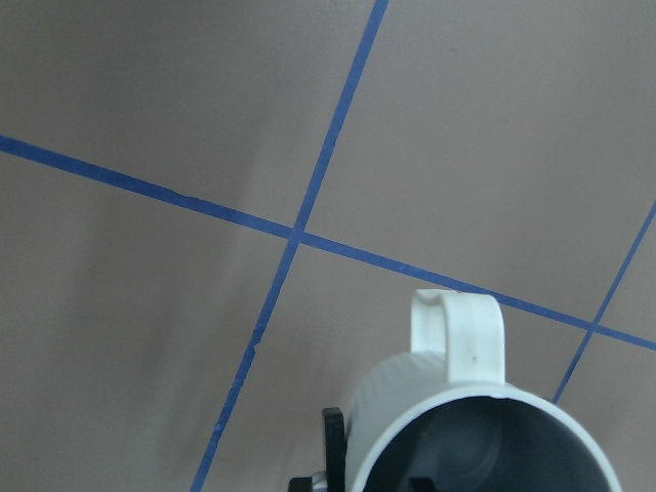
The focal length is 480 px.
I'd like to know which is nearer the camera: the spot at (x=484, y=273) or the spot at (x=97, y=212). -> the spot at (x=97, y=212)
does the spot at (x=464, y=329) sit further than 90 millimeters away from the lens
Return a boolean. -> true
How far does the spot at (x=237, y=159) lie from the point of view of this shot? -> around 354 millimeters
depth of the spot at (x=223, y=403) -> around 414 millimeters
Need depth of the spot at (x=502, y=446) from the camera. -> around 213 millimeters
